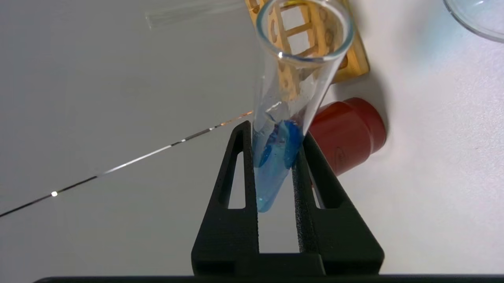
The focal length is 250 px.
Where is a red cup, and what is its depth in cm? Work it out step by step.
Position in the image: (347, 128)
Endpoints: (333, 103), (366, 159)
Size in pixels = sqrt((366 - 333)^2 + (159 - 103)^2) = 65 px
Physical size: about 7.1 cm
Depth = focal length * physical size / size in pixels = 250 * 7.1 / 65 = 27.3 cm
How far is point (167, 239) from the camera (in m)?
0.440
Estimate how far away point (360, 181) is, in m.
0.361
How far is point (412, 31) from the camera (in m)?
0.207
